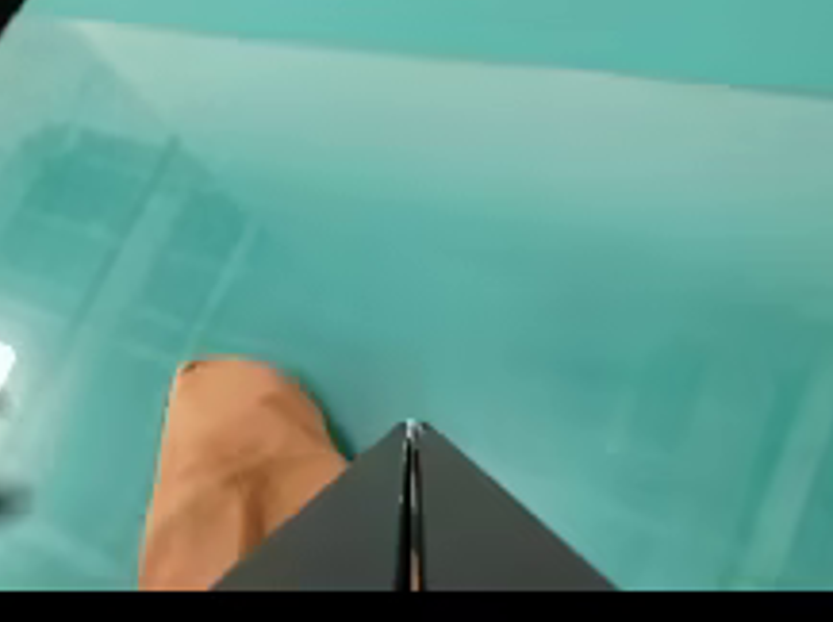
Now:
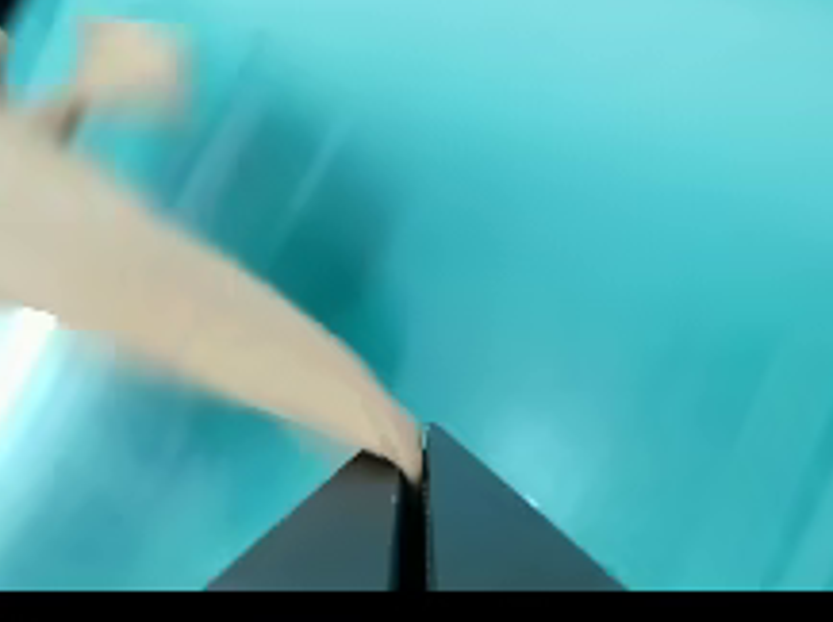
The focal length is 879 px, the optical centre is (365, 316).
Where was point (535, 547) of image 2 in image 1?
on the gripper
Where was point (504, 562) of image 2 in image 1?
on the gripper
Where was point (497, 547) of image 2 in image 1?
on the gripper
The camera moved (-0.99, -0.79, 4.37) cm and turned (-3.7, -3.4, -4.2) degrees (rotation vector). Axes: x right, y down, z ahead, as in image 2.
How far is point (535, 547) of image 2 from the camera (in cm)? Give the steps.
Match in image 1: it moves with the camera, so can't triangulate
Depth: about 11.6 cm
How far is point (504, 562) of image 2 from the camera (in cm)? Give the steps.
Match in image 1: it moves with the camera, so can't triangulate
Depth: about 11.3 cm
